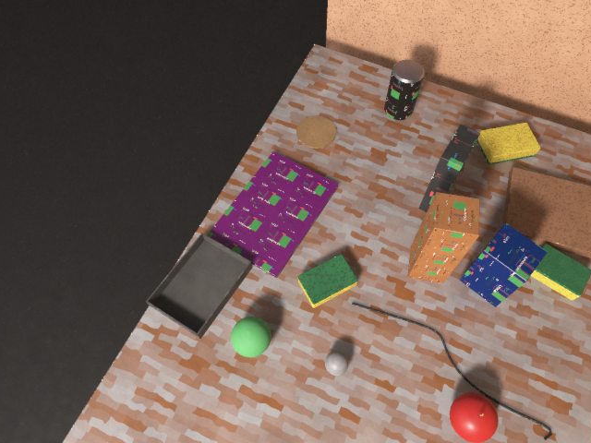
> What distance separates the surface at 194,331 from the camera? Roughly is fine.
approx. 31 inches
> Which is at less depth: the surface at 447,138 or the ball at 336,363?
the ball at 336,363
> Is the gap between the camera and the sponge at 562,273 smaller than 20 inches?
no
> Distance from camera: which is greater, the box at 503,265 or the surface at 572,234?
the surface at 572,234
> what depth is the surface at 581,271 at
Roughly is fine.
approx. 32 inches
